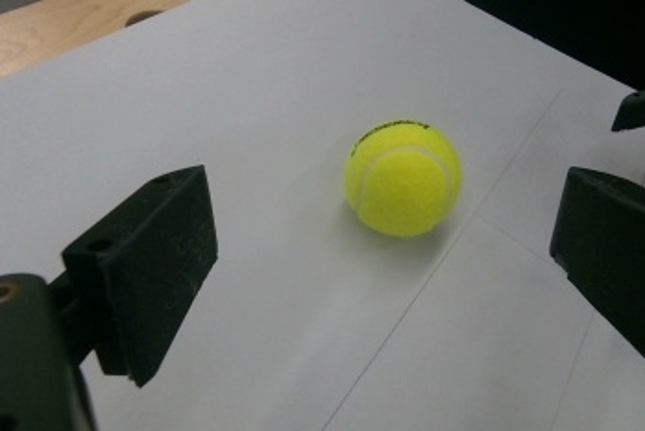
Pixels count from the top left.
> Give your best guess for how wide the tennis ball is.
About 2.5 inches, judging by the image.
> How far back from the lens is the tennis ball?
Roughly 7.9 inches.
